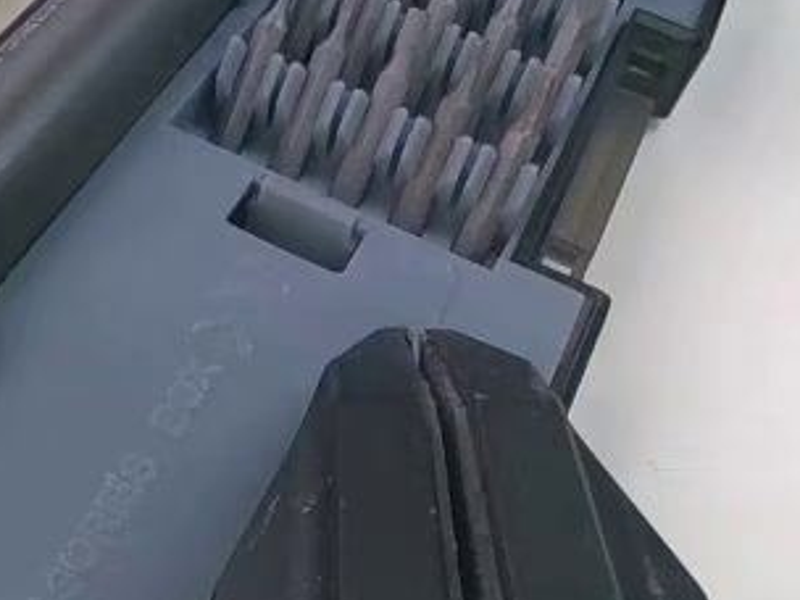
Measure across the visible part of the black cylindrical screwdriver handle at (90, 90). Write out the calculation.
Physical size ≈ 1.6 cm
Edge pixels: (19, 29), (131, 125)
Apparent size = √((131 - 19)² + (125 - 29)²) = 148 px
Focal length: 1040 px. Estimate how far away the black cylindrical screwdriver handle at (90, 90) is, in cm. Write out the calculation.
Distance = focal length × physical size / apparent size = 1040 × 1.6 / 148 = 11.2 cm
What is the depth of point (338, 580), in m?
0.060
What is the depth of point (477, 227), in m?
0.114
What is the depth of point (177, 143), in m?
0.117
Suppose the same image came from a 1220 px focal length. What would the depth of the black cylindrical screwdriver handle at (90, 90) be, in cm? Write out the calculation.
Distance = focal length × physical size / apparent size = 1220 × 1.6 / 148 = 13.2 cm
